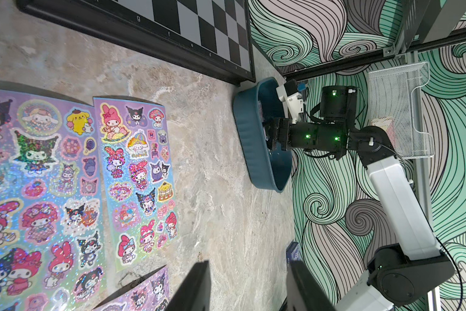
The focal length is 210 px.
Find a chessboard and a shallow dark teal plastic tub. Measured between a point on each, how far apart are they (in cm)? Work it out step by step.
Chessboard: at (172, 12), depth ≈ 25.6 cm
Shallow dark teal plastic tub: at (268, 164), depth ≈ 44.1 cm
Difference in the image plane ≈ 23.3 cm
Depth difference = 44.1 - 25.6 = 18.5 cm
Total distance = sqrt(difference in the image plane^2 + depth difference^2) = sqrt(23.3^2 + 18.5^2) = 29.8 cm
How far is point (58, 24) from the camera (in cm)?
18.7
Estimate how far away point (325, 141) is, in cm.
44.2
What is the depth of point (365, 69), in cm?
74.5
